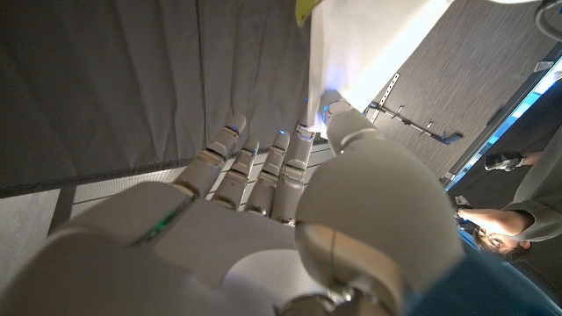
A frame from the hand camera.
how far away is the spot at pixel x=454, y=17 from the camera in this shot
about 130.7 cm
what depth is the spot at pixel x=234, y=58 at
about 61.6 cm
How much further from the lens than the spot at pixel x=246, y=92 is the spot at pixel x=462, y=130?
about 74.6 cm
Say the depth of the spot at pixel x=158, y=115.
about 59.7 cm
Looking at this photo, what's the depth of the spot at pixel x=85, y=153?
about 55.8 cm
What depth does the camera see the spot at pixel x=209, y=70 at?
about 59.8 cm
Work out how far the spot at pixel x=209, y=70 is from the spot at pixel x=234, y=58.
about 8.7 cm
